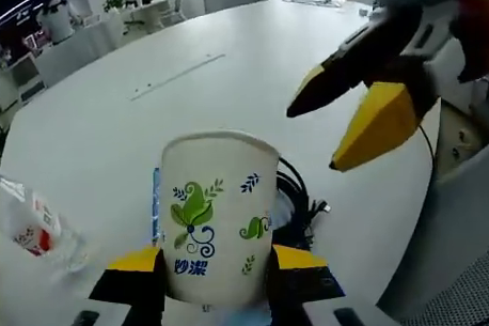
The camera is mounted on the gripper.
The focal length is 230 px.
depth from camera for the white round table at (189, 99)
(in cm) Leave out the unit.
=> 44.7
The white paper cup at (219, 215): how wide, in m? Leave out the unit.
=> 0.056
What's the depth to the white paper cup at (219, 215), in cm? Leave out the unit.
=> 9.5
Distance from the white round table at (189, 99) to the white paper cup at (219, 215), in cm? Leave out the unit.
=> 38.0
